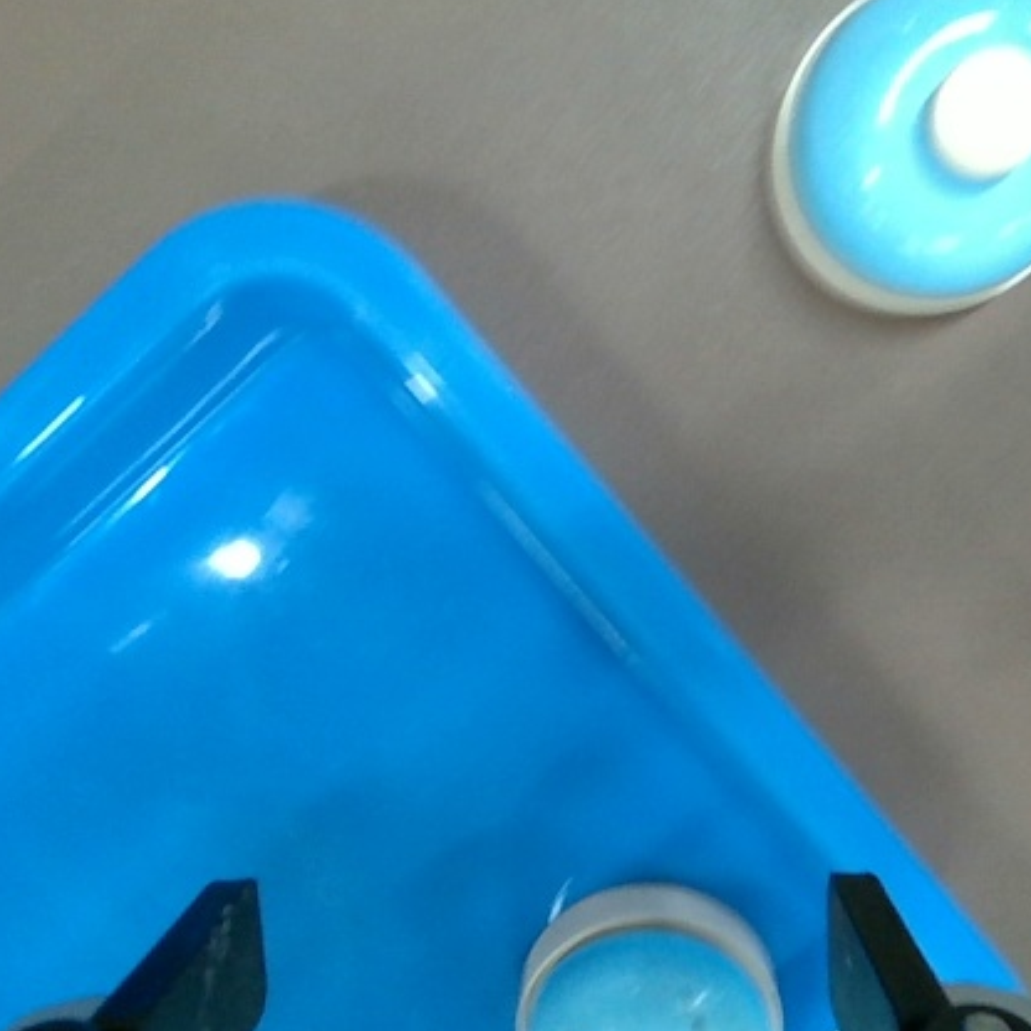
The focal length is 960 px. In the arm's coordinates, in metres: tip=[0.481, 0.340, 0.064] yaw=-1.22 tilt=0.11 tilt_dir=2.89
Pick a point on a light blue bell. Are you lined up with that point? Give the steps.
Light blue bell: pixel (648, 1004)
Where the gripper would land: (576, 741)
Gap right in the picture: about 0.017 m
Gap up in the picture: about -0.048 m
Picture right, in the arm's axes = (cos(yaw), sin(yaw)) = (cos(-1.22), sin(-1.22)) = (0.344, -0.939)
Picture up, in the arm's axes = (-sin(yaw), cos(yaw)) = (0.939, 0.344)
Move = gap right * picture right + gap up * picture up = 0.017 * (0.344, -0.939) + (-0.048) * (0.939, 0.344) = (-0.039, -0.032) m
Goal = tip + move = (0.481, 0.340) + (-0.039, -0.032) = (0.442, 0.308) m
Length of the move = sqrt((-0.039)^2 + (-0.032)^2) = 0.050 m
Lined up (within 0.02 m)? 0.050 >= 0.02, so no
